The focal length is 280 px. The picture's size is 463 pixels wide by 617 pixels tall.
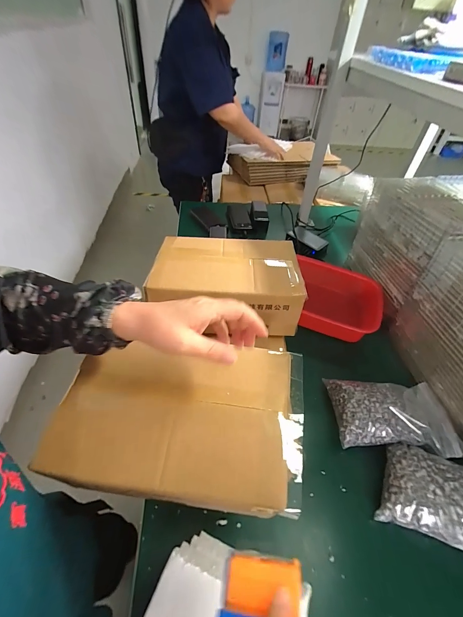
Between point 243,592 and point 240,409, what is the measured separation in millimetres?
141

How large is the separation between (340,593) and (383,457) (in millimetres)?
204

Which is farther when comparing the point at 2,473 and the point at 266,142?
the point at 266,142

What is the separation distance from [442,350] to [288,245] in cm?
36.1

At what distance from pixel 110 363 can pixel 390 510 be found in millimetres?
465

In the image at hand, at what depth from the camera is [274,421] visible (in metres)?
0.311

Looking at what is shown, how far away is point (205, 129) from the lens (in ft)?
3.894

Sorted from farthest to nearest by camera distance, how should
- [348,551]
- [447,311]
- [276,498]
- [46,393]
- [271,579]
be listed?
[46,393]
[447,311]
[348,551]
[276,498]
[271,579]

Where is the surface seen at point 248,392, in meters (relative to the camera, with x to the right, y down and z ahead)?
(0.020, 0.096, 0.330)

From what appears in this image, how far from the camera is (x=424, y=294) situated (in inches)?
22.02

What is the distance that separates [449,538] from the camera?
0.410 meters

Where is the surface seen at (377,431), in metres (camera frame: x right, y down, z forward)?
(0.253, 0.212, 0.491)

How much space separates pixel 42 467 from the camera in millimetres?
289

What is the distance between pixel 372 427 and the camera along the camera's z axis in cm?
49.0

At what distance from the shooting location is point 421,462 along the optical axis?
452mm

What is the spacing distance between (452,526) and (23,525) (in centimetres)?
53.0

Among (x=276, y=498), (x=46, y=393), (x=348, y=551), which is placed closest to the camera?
(x=276, y=498)

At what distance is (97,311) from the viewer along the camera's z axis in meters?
0.266

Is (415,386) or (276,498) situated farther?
(415,386)

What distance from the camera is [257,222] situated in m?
1.000

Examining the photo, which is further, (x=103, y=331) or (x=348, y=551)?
(x=348, y=551)

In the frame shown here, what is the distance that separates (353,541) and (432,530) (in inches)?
4.53

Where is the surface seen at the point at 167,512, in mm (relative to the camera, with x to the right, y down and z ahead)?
(-97, 306, 439)
